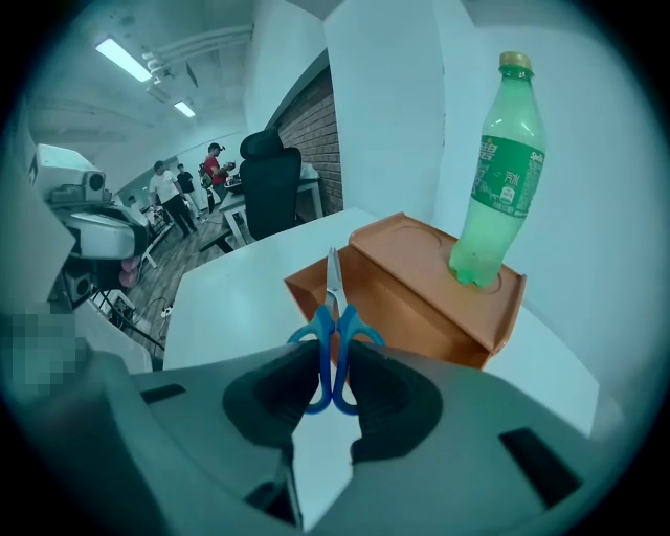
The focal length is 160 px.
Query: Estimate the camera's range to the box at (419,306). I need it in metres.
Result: 0.189m
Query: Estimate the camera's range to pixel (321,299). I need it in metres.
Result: 0.250m
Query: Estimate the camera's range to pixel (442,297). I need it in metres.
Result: 0.152m
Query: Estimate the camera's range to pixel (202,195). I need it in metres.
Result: 3.414m
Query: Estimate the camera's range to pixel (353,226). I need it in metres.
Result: 0.432m
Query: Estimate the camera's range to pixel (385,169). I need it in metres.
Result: 0.362m
